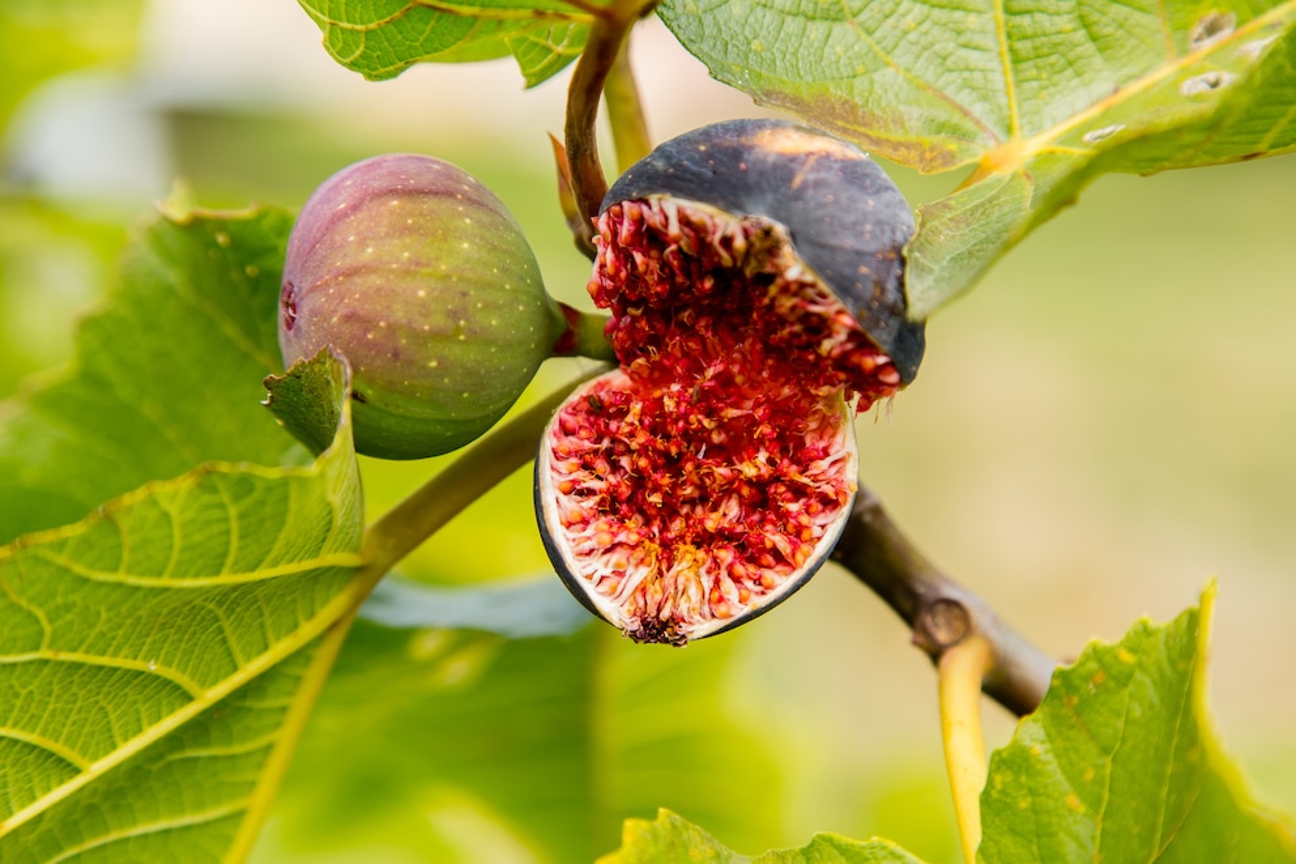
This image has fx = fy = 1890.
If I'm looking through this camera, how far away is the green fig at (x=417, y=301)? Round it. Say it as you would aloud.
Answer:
twenty-eight centimetres
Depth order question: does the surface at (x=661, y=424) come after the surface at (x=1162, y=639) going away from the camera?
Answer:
yep
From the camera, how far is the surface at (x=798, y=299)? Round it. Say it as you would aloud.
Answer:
twenty-nine centimetres
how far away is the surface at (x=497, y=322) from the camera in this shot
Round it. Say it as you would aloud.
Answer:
twenty-nine centimetres
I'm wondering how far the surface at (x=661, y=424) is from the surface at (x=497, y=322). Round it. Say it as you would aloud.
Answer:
four centimetres
